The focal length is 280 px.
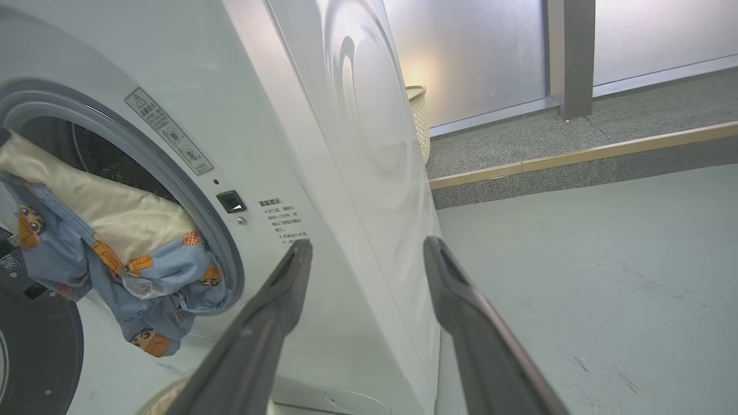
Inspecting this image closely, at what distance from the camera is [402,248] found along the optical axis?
0.418 meters

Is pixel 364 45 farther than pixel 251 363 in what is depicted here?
Yes

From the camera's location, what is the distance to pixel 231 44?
171 millimetres

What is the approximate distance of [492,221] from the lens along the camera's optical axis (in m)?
0.858

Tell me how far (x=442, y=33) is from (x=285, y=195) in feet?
3.428

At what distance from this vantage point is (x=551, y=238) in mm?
728

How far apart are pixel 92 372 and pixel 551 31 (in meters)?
1.906

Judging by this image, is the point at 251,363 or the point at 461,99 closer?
the point at 251,363

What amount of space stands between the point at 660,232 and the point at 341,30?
822 mm

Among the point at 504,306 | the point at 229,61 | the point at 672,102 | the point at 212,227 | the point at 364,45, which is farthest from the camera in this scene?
the point at 672,102

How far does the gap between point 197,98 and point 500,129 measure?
1093 mm

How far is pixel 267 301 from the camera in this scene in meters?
0.078

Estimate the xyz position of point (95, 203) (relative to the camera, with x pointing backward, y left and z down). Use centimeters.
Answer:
(-28.2, 28.0, -0.3)

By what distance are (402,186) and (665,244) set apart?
0.636 m

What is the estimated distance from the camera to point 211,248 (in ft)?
1.064

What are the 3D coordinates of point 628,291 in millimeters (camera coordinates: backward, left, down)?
(-552, -525, 171)

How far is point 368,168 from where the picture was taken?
0.333m

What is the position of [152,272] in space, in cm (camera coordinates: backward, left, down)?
(-29.8, 23.1, 7.1)

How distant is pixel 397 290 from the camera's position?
37.5cm

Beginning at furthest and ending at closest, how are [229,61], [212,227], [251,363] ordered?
[212,227]
[229,61]
[251,363]

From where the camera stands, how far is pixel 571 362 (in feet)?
1.590

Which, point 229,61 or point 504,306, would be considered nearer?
point 229,61

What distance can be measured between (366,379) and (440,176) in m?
0.700
